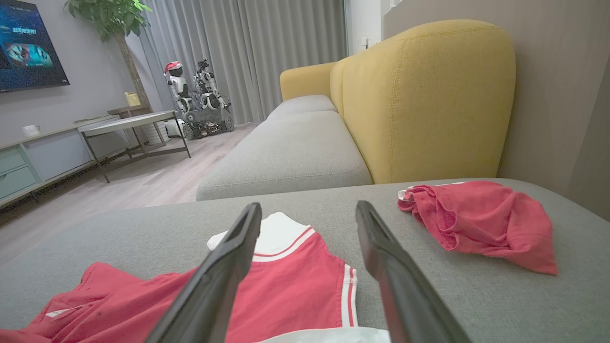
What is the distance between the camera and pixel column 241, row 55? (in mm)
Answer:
It's roughly 3453mm from the lens.
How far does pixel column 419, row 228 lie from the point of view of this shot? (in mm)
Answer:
338mm.
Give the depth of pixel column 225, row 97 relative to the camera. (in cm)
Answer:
351.6cm or so.
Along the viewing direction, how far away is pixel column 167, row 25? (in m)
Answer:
Around 3.275m.
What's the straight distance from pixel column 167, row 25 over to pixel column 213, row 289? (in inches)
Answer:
175.5in or so.
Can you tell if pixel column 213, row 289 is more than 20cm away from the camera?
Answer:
nope
